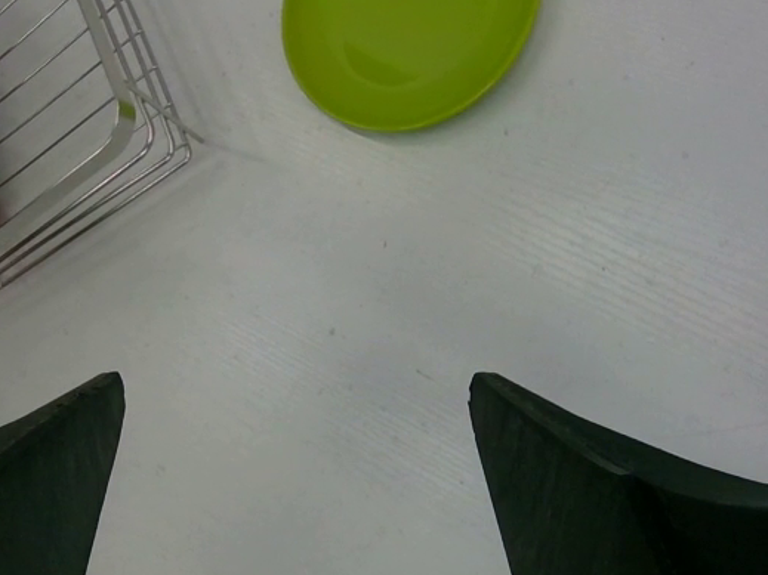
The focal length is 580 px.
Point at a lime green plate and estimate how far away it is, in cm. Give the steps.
Pixel: (401, 27)
Endpoints: (283, 34), (527, 34)
Size in the image = 527 − 283 = 244 px
Actual size ≈ 14.4 cm
Distance from the camera = focal length × actual size ÷ size in the image = 580 × 14.4 ÷ 244 = 34.2 cm
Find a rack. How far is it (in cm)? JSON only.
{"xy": [62, 116], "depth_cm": 44.8}
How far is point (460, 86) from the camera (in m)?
0.326
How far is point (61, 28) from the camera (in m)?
0.447
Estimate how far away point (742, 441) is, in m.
0.286
